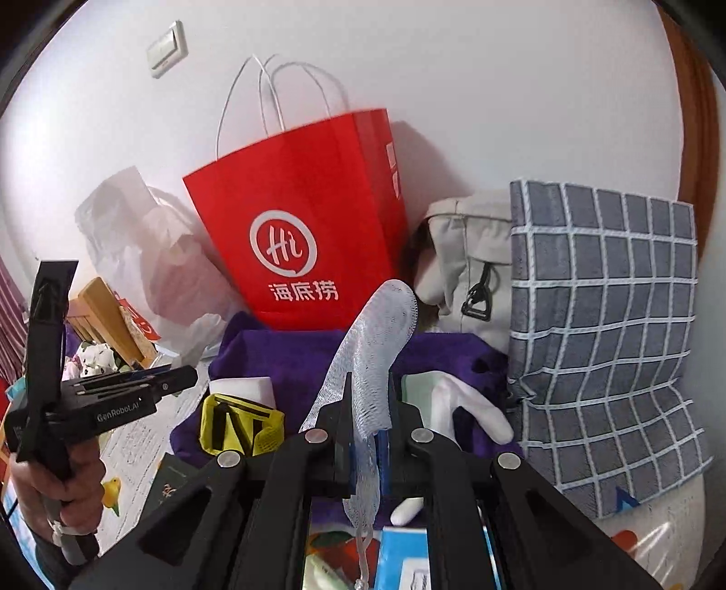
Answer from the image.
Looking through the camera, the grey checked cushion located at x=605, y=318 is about 18 centimetres away.
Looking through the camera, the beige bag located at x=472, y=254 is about 27 centimetres away.
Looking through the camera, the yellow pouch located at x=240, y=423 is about 26 centimetres away.
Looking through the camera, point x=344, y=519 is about 16 centimetres away.
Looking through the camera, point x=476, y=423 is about 22 centimetres away.
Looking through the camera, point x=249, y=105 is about 31 centimetres away.
